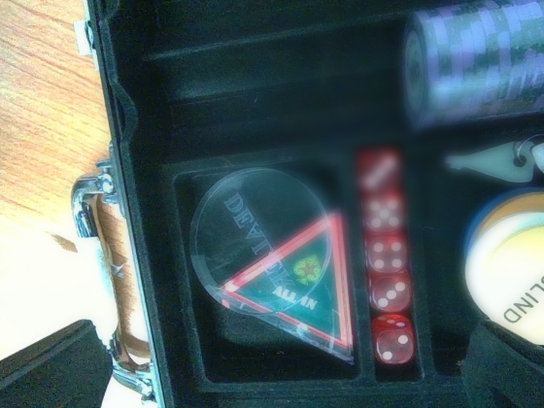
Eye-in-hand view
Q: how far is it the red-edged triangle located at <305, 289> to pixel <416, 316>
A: around 1.8in
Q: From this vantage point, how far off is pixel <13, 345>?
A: around 8.3in
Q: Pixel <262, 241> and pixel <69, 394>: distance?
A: around 3.7in
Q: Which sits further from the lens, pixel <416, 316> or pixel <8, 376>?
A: pixel <416, 316>
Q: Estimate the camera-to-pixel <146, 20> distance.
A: around 6.1in
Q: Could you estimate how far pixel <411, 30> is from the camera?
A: around 5.2in
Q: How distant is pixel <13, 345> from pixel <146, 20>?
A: around 7.4in
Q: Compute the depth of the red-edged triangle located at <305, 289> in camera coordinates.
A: around 6.5in
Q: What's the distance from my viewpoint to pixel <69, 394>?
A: around 3.2in
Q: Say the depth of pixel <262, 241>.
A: around 6.4in
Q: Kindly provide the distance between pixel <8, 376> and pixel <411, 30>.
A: around 5.7in
